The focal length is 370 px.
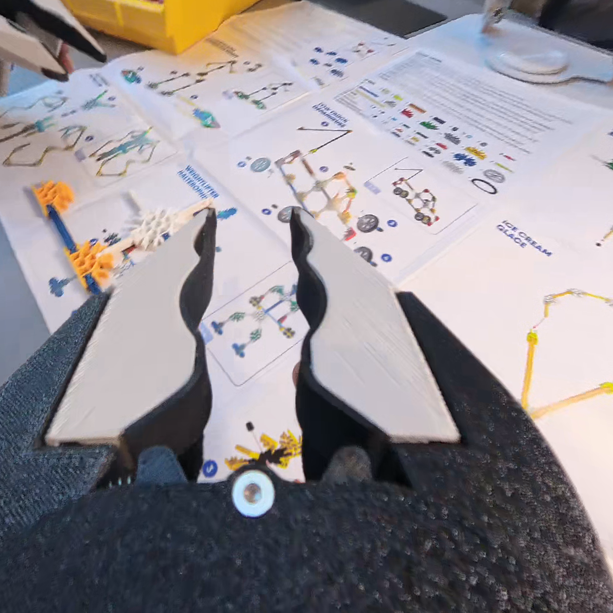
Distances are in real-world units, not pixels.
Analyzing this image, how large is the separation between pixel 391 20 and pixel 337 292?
49.3cm

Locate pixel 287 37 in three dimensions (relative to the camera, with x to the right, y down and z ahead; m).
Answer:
(-0.023, -0.307, 0.382)

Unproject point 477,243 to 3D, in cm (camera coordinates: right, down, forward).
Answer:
(10.7, -4.5, 25.7)

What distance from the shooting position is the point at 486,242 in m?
0.26

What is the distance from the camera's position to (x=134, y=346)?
0.08 m

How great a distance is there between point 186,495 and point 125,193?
25.9 cm

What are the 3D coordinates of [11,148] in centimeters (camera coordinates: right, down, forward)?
(-24.8, -13.4, 26.6)

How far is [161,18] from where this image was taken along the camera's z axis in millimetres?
312

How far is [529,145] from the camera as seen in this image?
31.0 centimetres

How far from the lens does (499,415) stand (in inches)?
2.95

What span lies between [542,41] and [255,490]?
534 millimetres

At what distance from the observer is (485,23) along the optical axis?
0.40 meters

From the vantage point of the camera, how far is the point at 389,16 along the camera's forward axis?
0.43 meters

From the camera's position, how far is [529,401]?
20.8 cm

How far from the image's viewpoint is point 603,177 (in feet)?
0.95

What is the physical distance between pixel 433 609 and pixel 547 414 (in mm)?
185
